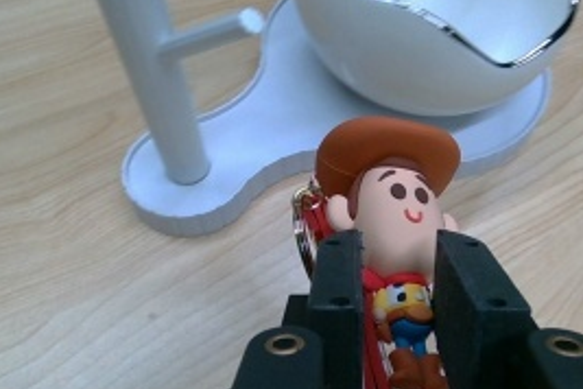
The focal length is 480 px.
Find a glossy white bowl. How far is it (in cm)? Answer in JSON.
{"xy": [437, 44], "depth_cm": 18.0}
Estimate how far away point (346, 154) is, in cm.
15.0
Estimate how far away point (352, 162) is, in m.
0.153
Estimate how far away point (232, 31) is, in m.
0.132
